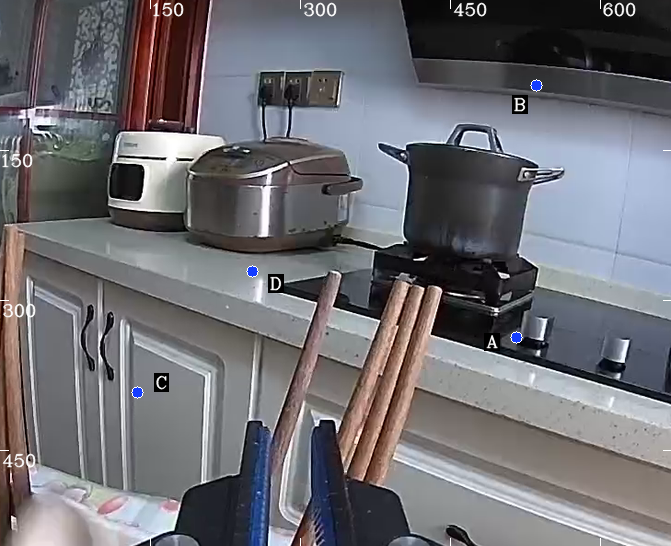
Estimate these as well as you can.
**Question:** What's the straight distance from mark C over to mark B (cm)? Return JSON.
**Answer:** {"estimate_cm": 90.5}

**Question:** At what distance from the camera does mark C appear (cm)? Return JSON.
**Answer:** {"estimate_cm": 93.0}

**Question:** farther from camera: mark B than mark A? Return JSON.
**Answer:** {"estimate": true}

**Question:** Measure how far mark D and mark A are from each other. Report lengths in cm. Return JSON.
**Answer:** {"estimate_cm": 43.0}

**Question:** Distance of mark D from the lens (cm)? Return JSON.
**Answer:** {"estimate_cm": 90.4}

